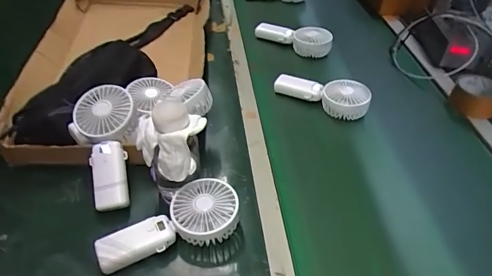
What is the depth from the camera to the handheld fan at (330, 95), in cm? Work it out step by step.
Edge pixels: (273, 88), (370, 102)
Real size parallel to the image plane ≈ 19.4 cm
Apparent size = √((370 − 273)² + (102 − 88)²) = 98 px
Focal length ≈ 390 px
Depth = focal length × real size ÷ apparent size = 390 × 19.4 ÷ 98 = 77.2 cm
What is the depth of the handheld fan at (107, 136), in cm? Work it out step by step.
Edge pixels: (103, 84), (102, 211)
Real size parallel to the image plane ≈ 18.7 cm
Apparent size = √((103 − 102)² + (211 − 84)²) = 127 px
Depth = focal length × real size ÷ apparent size = 390 × 18.7 ÷ 127 = 57.4 cm
